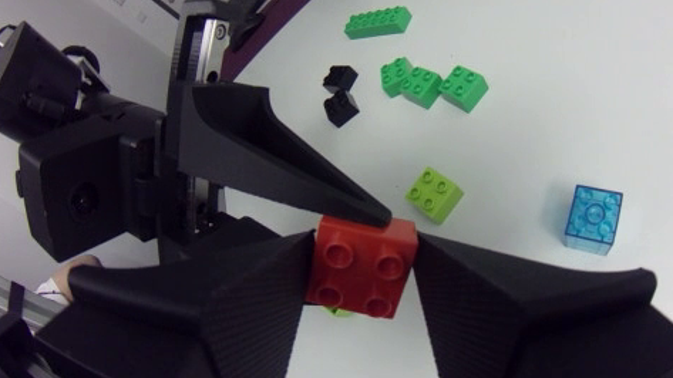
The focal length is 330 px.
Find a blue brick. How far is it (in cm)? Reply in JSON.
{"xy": [594, 219], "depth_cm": 14.6}
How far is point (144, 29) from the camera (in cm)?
213.0
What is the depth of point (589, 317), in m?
0.037
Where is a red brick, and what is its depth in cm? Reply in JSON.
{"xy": [363, 265], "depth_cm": 9.8}
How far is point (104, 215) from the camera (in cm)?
10.2
